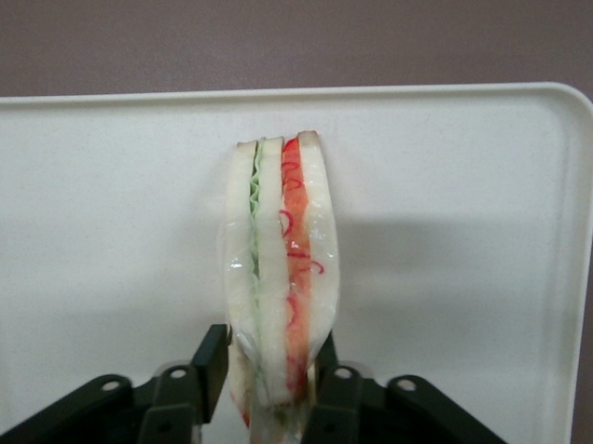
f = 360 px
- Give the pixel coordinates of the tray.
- x=110, y=232
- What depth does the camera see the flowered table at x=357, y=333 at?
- not found
